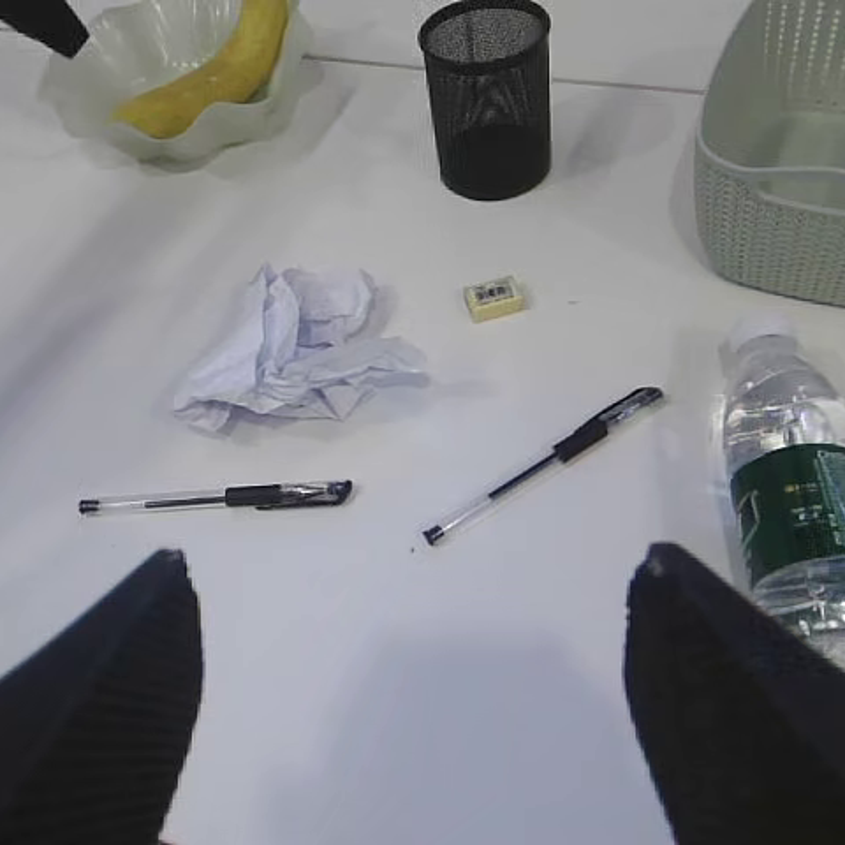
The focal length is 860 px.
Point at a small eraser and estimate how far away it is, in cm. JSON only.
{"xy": [495, 296], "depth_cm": 52.6}
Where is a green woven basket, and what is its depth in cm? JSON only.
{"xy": [835, 176], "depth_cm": 41.8}
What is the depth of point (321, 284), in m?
0.535
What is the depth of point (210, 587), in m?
0.438
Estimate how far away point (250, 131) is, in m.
0.687
